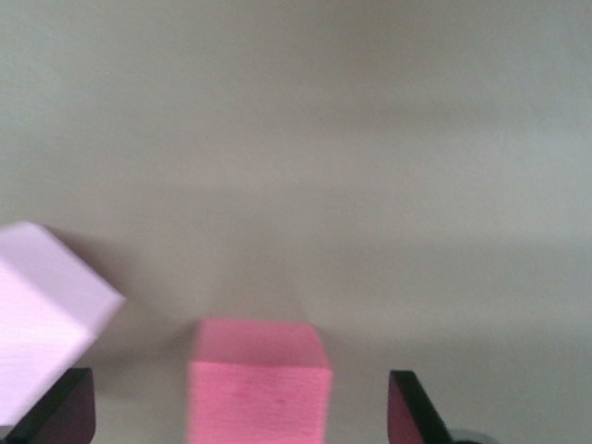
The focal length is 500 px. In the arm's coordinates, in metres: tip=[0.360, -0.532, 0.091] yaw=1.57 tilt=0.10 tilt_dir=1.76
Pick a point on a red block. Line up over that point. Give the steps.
Red block: pixel (257, 408)
Going straight down, the gripper lands at: (236, 347)
Gap right in the image ~ 0.008 m
Gap up in the image ~ -0.022 m
Image right, in the arm's axes = (cos(yaw), sin(yaw)) = (cos(1.57), sin(1.57)) = (0.001, 1.000)
Image up, in the arm's axes = (-sin(yaw), cos(yaw)) = (-1.000, 0.001)
Move = gap right * image right + gap up * image up = 0.008 * (0.001, 1.000) + (-0.022) * (-1.000, 0.001) = (0.022, 0.008) m
Target = tip + move = (0.360, -0.532) + (0.022, 0.008) = (0.382, -0.524) m
Distance to move = sqrt(0.022**2 + 0.008**2) = 0.023 m
Lined up before moving (within 0.02 m)? 0.023 >= 0.02, so no
